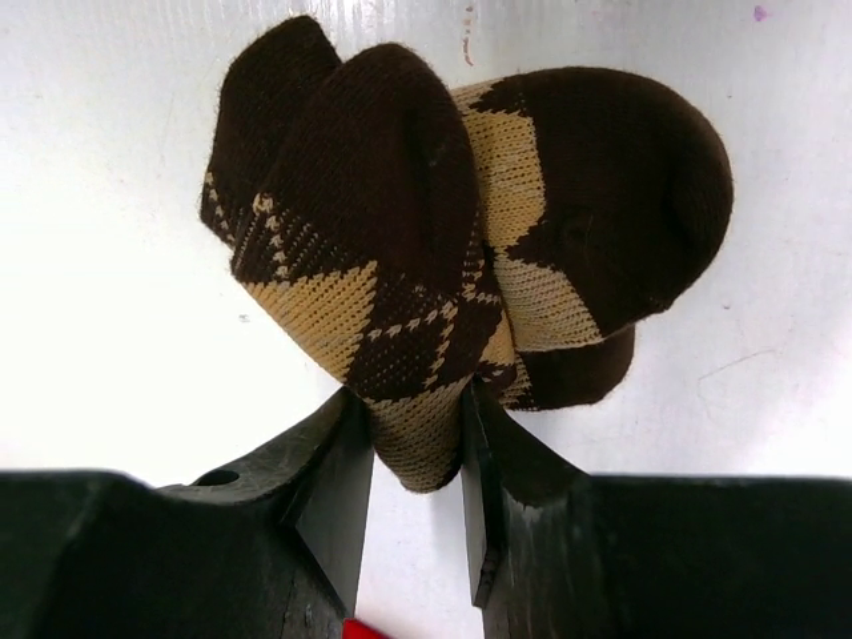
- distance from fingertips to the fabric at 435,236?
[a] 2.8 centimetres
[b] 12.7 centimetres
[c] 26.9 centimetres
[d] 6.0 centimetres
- d
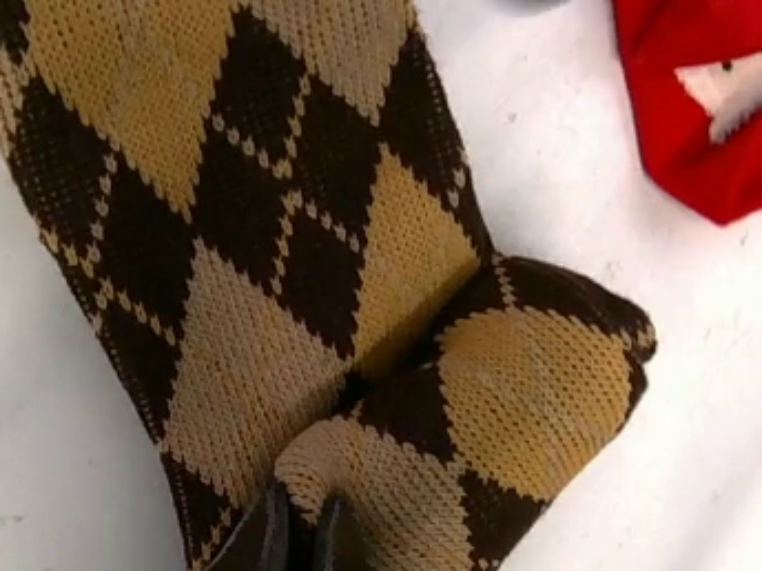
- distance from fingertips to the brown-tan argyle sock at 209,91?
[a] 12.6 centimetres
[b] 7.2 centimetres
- b
